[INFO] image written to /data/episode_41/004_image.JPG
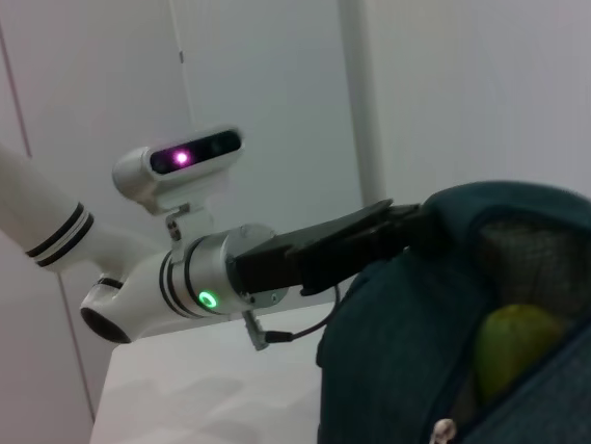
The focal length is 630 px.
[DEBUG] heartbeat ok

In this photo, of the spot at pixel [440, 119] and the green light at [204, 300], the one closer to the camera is the green light at [204, 300].
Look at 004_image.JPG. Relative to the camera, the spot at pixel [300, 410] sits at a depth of 58.2 cm.
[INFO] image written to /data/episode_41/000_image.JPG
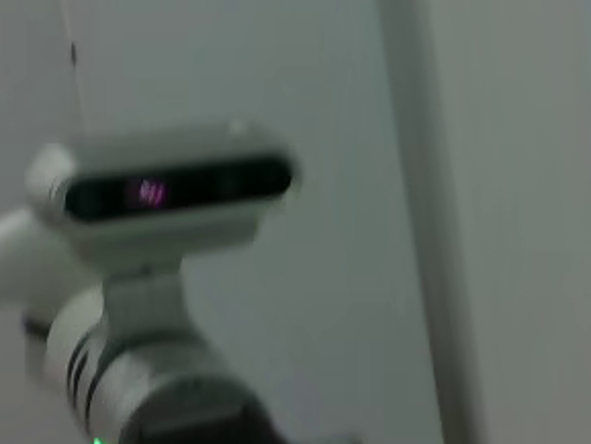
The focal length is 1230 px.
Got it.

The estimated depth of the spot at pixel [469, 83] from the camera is 124.2 cm.
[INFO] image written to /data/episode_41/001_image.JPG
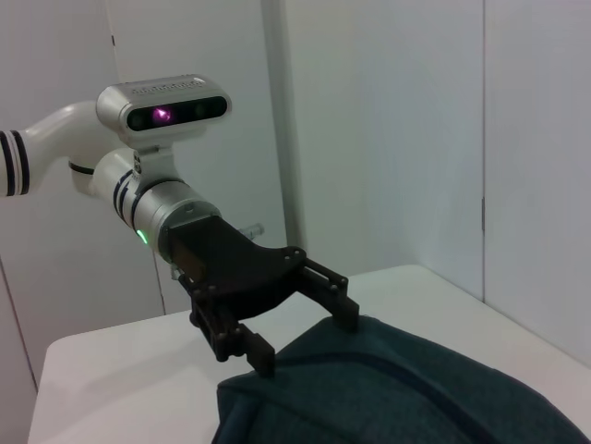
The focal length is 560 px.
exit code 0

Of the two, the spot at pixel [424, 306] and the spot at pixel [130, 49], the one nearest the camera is the spot at pixel [424, 306].
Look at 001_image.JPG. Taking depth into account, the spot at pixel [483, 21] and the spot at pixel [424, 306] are 37.0 cm apart.
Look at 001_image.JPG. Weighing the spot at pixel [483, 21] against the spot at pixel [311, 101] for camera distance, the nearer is the spot at pixel [483, 21].
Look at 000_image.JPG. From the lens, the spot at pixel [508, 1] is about 111.3 cm away.
